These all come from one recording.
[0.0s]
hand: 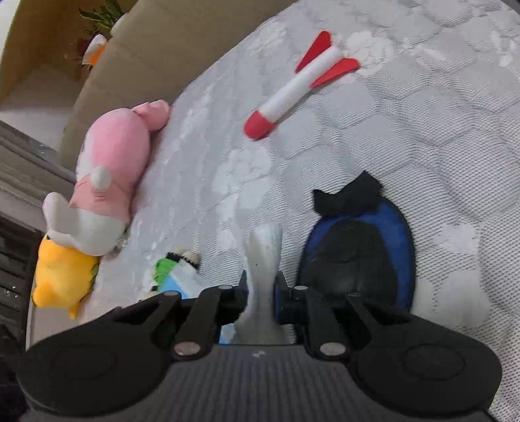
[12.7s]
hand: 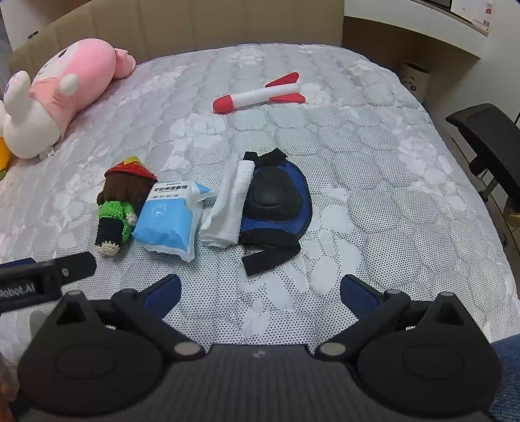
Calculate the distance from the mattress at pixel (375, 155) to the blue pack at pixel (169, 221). The actual distance between the mattress at pixel (375, 155) and the blue pack at pixel (169, 221) is close to 31.6 cm.
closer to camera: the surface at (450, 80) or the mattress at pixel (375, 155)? Between the surface at (450, 80) and the mattress at pixel (375, 155), the lens is nearest to the mattress at pixel (375, 155).
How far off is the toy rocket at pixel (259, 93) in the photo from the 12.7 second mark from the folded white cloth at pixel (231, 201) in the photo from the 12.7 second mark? Going straight from the folded white cloth at pixel (231, 201) in the photo from the 12.7 second mark to the toy rocket at pixel (259, 93) in the photo from the 12.7 second mark covers 26.8 cm.
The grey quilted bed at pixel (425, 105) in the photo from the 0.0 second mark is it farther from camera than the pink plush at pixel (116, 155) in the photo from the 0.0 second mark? No
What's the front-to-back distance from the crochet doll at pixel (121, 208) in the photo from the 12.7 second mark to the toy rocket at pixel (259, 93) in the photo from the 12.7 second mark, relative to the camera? The depth of the toy rocket at pixel (259, 93) in the photo from the 12.7 second mark exceeds that of the crochet doll at pixel (121, 208) in the photo from the 12.7 second mark by 16.5 cm.
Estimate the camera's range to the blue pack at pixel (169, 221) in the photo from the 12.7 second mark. The blue pack at pixel (169, 221) in the photo from the 12.7 second mark lies at roughly 24.4 cm from the camera.
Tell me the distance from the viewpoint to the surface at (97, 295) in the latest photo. The surface at (97, 295) in the latest photo lies at roughly 24.2 cm from the camera.
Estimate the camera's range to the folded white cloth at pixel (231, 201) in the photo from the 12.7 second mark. The depth at the folded white cloth at pixel (231, 201) in the photo from the 12.7 second mark is 26.9 cm.
